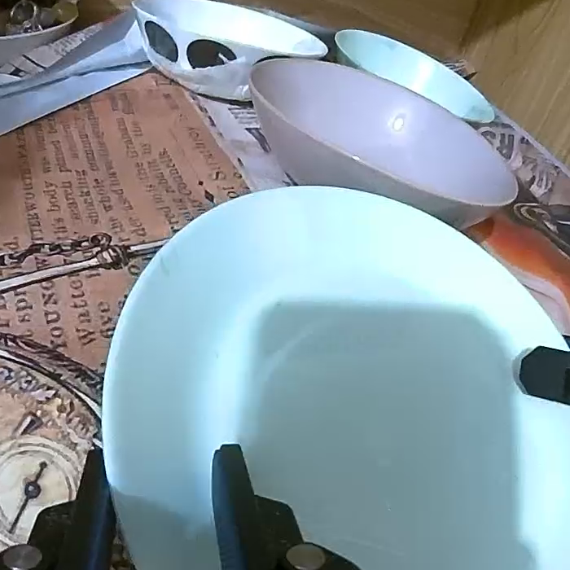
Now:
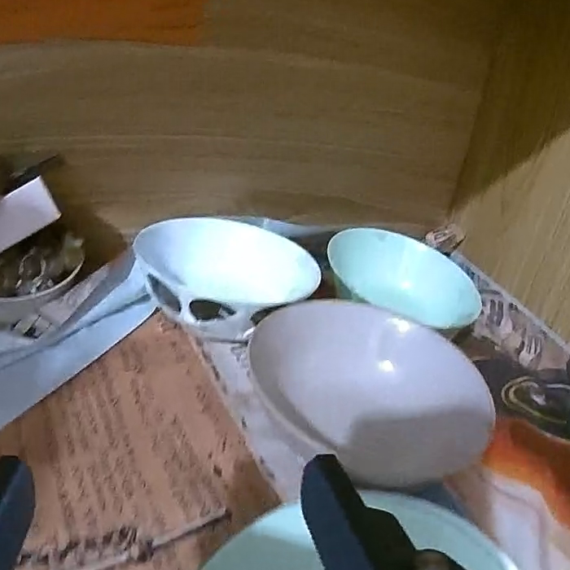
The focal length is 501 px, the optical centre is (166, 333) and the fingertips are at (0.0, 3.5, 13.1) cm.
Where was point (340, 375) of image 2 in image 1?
[348, 125]
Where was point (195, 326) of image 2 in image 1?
[192, 77]
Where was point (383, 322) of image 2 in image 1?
[395, 93]
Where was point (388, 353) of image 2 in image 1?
[399, 122]
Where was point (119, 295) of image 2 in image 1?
[112, 53]
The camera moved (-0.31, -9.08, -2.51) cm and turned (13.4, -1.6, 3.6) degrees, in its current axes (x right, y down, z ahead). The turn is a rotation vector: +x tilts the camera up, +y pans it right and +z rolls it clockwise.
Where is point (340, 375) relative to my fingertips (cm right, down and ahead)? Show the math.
Match in image 1: (348, 125)
Lens distortion: too large to triangulate
Depth by eye ≈ 33.4 cm
Right of the camera ≈ 12.1 cm
Down from the camera ≈ 3.0 cm
From the fingertips = (right, down, depth) - fingertips = (12.1, 3.0, 33.4) - (0.0, 3.5, 13.1) = (12.1, -0.5, 20.3) cm
Is that point where the fingertips would close? no
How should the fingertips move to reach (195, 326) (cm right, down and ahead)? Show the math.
Match in image 1: (192, 77)
Lens distortion: too large to triangulate
Depth by eye ≈ 35.5 cm
Right of the camera = (x - centre x) * depth / focal length = (195 - 166) * 35.5 / 501 = 2.1 cm
Down from the camera = (y - centre y) * depth / focal length = (326 - 333) * 35.5 / 501 = -0.5 cm
From the fingertips = (right, down, depth) - fingertips = (2.1, -0.5, 35.5) - (0.0, 3.5, 13.1) = (2.1, -4.0, 22.4) cm
Is that point where the fingertips would close? no
